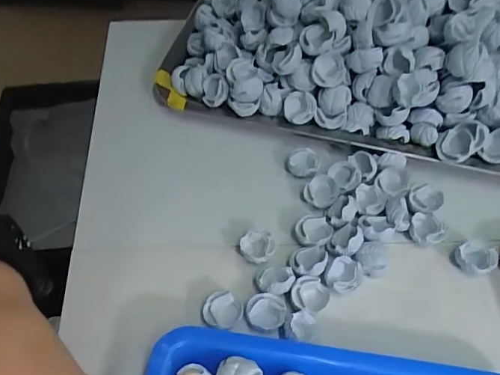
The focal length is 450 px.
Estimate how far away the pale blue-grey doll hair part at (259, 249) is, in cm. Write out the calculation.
Endpoints: (237, 247), (275, 247)
Actual size ≈ 2.6 cm
Size in the image = 275 - 237 = 38 px
Depth = focal length × actual size / size in the image = 450 × 2.6 / 38 = 30.8 cm
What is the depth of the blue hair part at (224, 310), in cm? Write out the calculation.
Endpoints: (201, 310), (242, 310)
Actual size ≈ 2.6 cm
Size in the image = 242 - 201 = 41 px
Depth = focal length × actual size / size in the image = 450 × 2.6 / 41 = 28.5 cm
